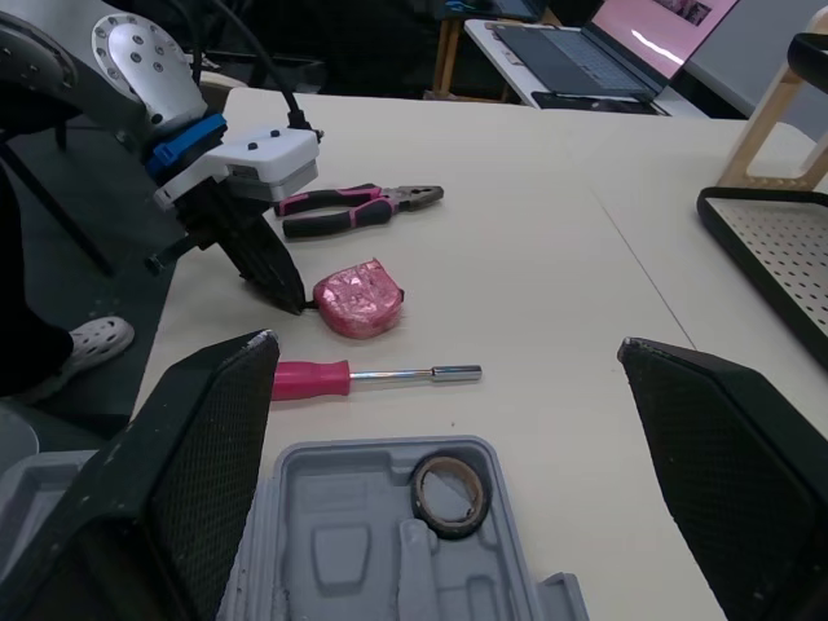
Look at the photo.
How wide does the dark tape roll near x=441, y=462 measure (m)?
0.043 m
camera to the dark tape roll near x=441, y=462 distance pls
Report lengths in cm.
27.6 cm
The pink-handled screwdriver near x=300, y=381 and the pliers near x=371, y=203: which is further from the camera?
the pliers
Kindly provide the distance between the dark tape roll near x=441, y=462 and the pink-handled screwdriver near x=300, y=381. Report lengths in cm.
9.7 cm
